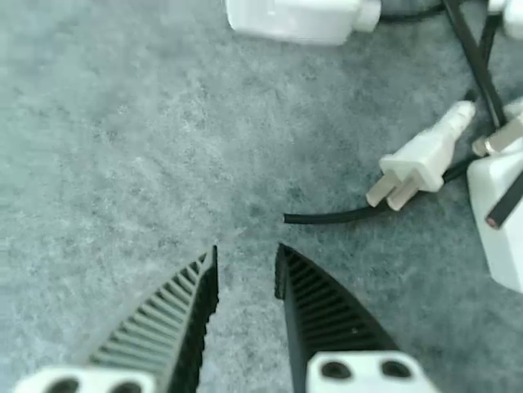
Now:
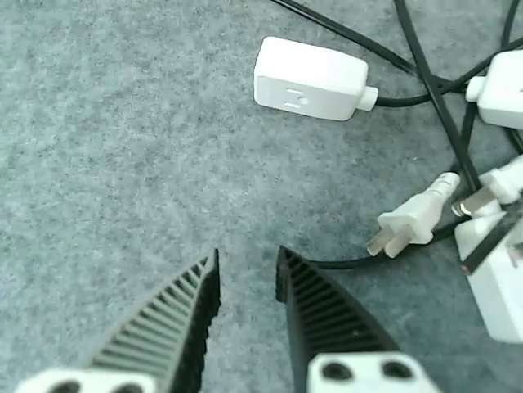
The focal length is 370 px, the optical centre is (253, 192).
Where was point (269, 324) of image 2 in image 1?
[262, 285]
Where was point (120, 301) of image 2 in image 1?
[98, 272]
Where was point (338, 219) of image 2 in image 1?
[334, 163]
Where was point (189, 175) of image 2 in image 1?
[158, 124]
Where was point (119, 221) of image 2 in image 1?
[84, 183]
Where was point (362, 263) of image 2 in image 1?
[361, 214]
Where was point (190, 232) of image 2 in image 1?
[166, 190]
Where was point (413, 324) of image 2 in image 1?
[417, 276]
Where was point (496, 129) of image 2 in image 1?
[517, 45]
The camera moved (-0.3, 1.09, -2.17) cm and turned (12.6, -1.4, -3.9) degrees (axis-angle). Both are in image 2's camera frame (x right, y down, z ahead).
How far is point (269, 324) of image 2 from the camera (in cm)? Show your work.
In image 1: (262, 285)
Lens distortion: small
With the camera's turn undone = (262, 285) rotated by (-12.6, 1.4, 3.9) degrees = (262, 379)
Disparity in y = 379 - 324 = 55 px
Pixels from centre = 379 - 192 = 187 px
Depth = (focal length · move down - pixels from centre · move ahead) / disparity = (370 · 1.09 - 187 · (-2.17)) / 55 = (403.3 - (-405.79)) / 55 = 809.09 / 55 = 14.7 cm
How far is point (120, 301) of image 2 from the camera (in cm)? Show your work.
In image 1: (98, 272)
Lens distortion: small
With the camera's turn undone = (98, 272) rotated by (-12.6, 1.4, 3.9) degrees = (90, 350)
Disparity in y = 350 - 301 = 49 px
Pixels from centre = 350 - 192 = 158 px
Depth = (focal length · move down - pixels from centre · move ahead) / disparity = (370 · 1.09 - 158 · (-2.17)) / 49 = (403.3 - (-342.86)) / 49 = 746.16 / 49 = 15.2 cm
